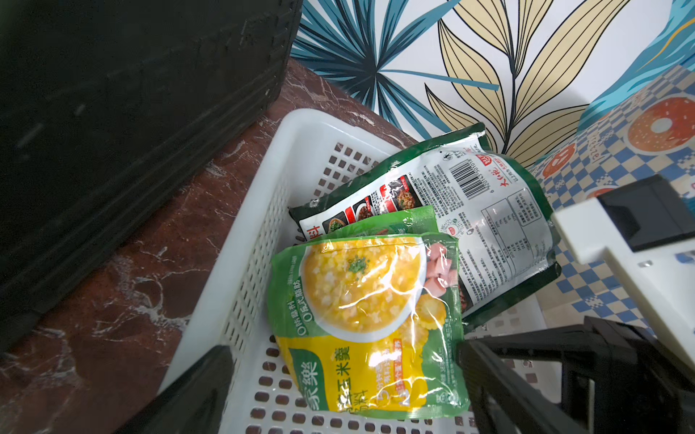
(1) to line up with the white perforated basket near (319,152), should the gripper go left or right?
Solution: left
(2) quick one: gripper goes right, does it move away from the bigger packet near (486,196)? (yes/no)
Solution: no
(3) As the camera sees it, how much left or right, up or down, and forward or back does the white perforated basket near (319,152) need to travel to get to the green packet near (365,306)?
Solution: right 0.039 m; down 0.118 m; back 0.061 m
